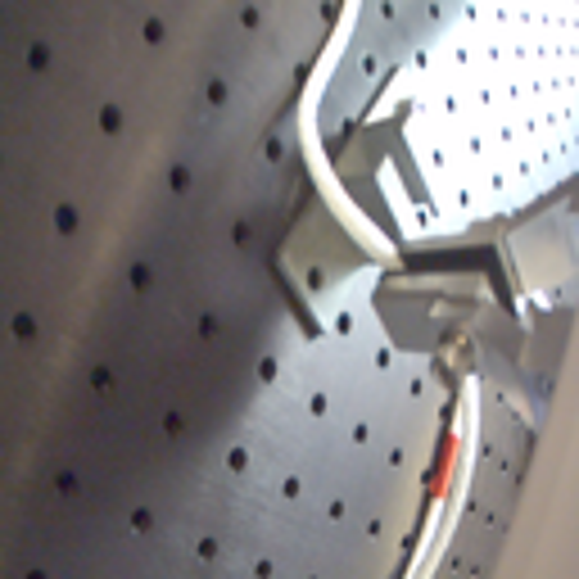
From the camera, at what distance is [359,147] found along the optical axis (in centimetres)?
17.1

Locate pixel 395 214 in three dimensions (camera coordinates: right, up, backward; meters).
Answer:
(0.032, 0.019, -0.149)

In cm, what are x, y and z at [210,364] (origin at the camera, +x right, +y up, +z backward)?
(-2.6, -1.6, -14.4)

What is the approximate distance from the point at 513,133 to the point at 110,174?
0.22 m

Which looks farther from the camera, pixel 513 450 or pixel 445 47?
pixel 513 450

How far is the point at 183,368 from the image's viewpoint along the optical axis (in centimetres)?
13.8

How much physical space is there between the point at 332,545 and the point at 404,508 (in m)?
0.04

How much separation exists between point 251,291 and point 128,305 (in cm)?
4.0

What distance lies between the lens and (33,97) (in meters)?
0.11

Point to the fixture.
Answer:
(341, 228)

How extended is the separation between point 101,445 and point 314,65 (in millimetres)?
118

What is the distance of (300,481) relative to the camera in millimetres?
166

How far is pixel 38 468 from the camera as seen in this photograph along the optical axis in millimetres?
113

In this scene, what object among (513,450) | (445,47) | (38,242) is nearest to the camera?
(38,242)

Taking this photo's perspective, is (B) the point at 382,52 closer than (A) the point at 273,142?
No

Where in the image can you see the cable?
(323,169)

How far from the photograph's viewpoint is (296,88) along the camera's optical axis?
0.16 metres

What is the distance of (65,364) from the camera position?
117 millimetres

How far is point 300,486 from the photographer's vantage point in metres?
0.17
